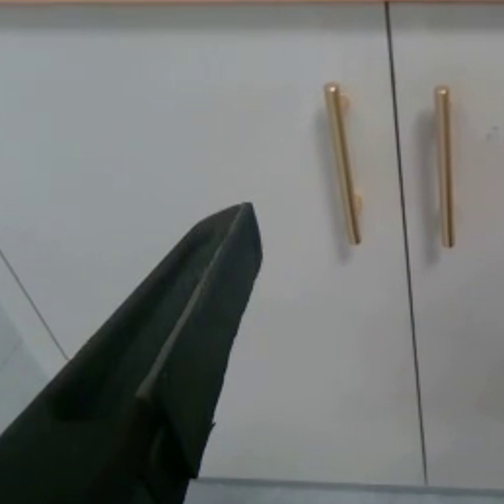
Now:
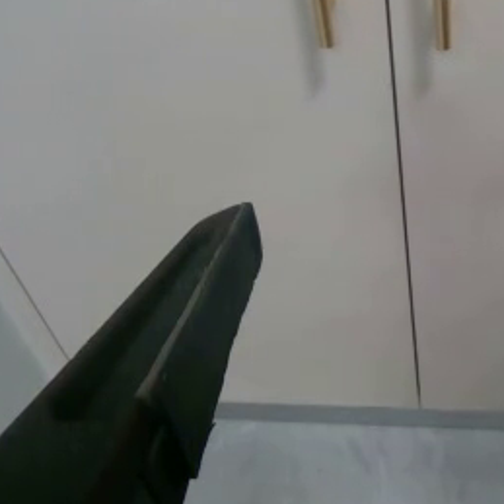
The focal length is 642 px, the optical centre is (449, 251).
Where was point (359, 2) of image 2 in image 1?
[379, 203]
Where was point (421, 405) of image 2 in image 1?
[427, 483]
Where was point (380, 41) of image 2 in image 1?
[396, 228]
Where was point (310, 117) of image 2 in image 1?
[337, 278]
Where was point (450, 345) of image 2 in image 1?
[452, 438]
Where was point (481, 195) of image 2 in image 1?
[479, 332]
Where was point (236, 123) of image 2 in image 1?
[276, 282]
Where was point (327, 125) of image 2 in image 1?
[352, 284]
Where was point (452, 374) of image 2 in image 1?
[454, 459]
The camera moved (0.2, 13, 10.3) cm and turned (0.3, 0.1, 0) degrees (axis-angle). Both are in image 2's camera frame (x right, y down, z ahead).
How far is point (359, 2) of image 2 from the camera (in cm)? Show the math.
Same point in image 1: (379, 203)
Lens distortion: small
Corrected for the turn = (379, 203) rotated by (-0.3, -0.1, 0) degrees = (378, 206)
Disparity in y = 206 - 2 = 204 px
Pixels from centre = 206 - 251 = -45 px
Depth = (focal length * move down - pixels from centre * move ahead) / disparity = (642 * 13 - (-45) * 10.3) / 204 = (8346 - (-463.5)) / 204 = 8809.5 / 204 = 43.2 cm
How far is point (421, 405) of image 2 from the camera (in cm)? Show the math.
Same point in image 1: (427, 483)
Lens distortion: small
Corrected for the turn = (427, 483) rotated by (-0.3, -0.1, 0) degrees = (426, 487)
Disparity in y = 487 - 405 = 82 px
Pixels from centre = 487 - 251 = 236 px
Depth = (focal length * move down - pixels from centre * move ahead) / disparity = (642 * 13 - 236 * 10.3) / 82 = (8346 - 2430.8) / 82 = 5915.2 / 82 = 72.1 cm
